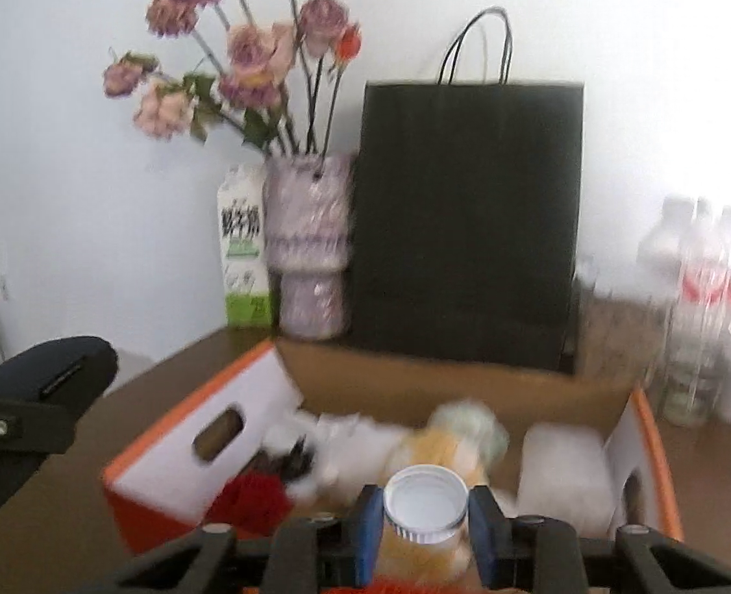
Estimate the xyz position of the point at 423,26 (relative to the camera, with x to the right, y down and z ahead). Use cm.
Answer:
(6.5, -37.2, 58.2)

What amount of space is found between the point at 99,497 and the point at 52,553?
7.2cm

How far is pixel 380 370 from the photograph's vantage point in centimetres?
42.3

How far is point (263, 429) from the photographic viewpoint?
404mm

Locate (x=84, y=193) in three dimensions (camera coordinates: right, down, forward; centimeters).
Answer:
(-66.4, -27.0, 98.6)

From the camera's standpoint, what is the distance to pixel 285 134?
1.863ft

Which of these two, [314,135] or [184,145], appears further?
[184,145]

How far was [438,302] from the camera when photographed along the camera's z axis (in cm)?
55.9

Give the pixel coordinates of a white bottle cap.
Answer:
(425,502)

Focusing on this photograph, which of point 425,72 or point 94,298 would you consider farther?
point 94,298

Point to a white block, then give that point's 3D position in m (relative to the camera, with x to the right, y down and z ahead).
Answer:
(565,473), at (0.135, 0.118, 0.291)

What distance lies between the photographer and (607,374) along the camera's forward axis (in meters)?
0.492

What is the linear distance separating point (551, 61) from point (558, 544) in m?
0.602

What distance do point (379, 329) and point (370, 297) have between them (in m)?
0.041

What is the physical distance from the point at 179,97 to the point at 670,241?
62.8 cm

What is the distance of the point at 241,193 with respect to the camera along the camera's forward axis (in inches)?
26.12

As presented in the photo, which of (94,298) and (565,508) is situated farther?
(94,298)

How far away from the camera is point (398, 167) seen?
0.545m

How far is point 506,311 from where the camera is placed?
52.1 cm

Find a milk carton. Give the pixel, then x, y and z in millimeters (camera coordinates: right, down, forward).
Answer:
(243,252), at (-176, -67, 683)

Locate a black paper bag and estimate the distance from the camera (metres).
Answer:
(467, 213), 0.520 metres
